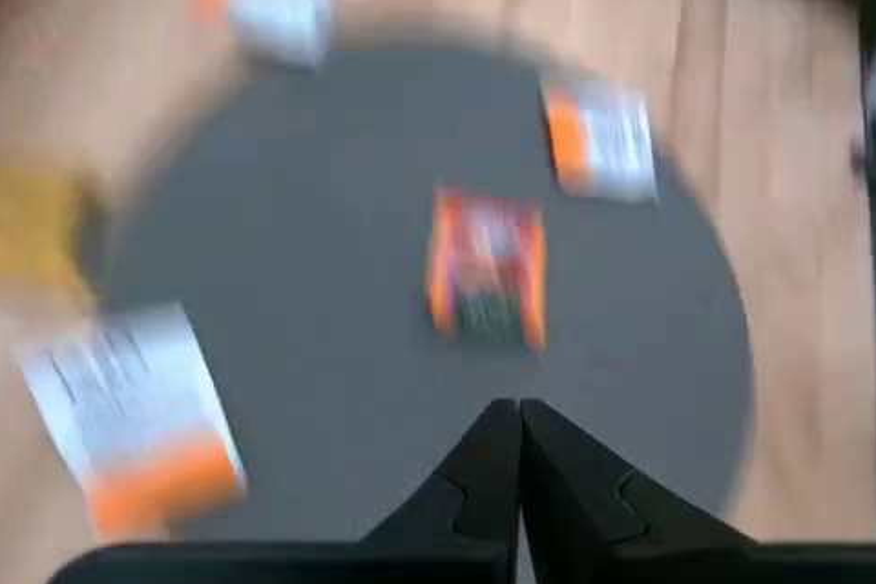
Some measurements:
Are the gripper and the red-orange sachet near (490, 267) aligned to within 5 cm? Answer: Yes
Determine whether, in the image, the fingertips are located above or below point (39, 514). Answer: Above
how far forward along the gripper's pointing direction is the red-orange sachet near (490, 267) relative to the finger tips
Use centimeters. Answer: 23.2 cm
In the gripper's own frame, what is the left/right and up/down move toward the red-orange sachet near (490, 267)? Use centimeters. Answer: 0.2 cm to the right and 2.8 cm down
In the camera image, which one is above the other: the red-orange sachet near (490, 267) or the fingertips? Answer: The red-orange sachet near (490, 267)
